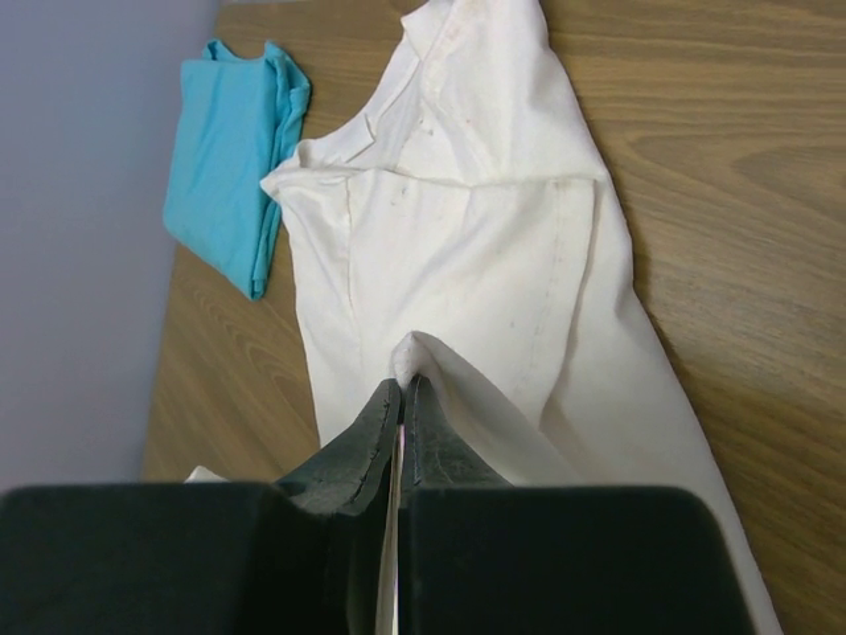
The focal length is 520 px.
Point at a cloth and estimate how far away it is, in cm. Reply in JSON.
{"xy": [239, 128], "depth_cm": 47.2}
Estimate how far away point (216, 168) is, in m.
0.516
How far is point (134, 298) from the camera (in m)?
0.706
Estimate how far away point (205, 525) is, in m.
0.032
